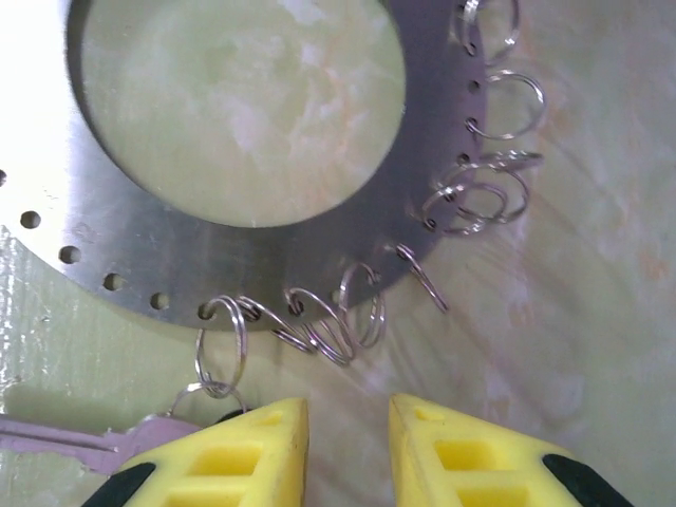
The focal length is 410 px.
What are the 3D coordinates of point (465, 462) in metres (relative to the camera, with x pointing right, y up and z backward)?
(0.022, -0.037, -0.073)

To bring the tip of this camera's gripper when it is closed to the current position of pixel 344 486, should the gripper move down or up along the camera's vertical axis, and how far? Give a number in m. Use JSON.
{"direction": "down", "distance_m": 0.028}

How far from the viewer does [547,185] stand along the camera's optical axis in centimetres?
13.5

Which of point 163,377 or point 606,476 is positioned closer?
point 163,377

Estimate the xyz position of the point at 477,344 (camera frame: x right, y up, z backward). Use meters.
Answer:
(0.042, -0.028, -0.125)

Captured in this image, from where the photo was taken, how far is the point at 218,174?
4.24 inches

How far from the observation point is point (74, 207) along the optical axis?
0.322 feet

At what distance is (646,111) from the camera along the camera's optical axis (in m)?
0.147

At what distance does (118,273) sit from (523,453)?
3.71 inches

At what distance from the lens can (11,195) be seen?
0.095 m

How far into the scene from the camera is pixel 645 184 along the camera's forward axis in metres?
0.146

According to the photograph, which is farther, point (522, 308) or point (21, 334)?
point (522, 308)

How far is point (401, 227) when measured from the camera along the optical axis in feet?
0.393

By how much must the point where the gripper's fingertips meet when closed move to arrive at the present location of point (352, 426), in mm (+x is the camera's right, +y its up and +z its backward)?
(1, -11, -21)

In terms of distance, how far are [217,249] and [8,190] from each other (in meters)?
0.049

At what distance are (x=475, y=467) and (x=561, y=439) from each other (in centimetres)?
7.9

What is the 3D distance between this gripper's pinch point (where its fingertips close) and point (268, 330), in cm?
3.1

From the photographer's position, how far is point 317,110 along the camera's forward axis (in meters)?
0.115

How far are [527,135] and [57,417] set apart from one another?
0.154 meters

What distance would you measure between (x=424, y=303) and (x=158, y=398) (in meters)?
0.076

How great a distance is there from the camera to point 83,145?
99mm

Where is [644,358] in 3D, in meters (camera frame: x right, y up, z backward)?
(0.106, -0.037, -0.142)

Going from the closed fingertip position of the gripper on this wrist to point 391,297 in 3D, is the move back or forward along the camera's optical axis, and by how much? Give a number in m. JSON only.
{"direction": "forward", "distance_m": 0.026}

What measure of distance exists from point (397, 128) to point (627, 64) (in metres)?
0.095

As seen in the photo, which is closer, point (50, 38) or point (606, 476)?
point (50, 38)
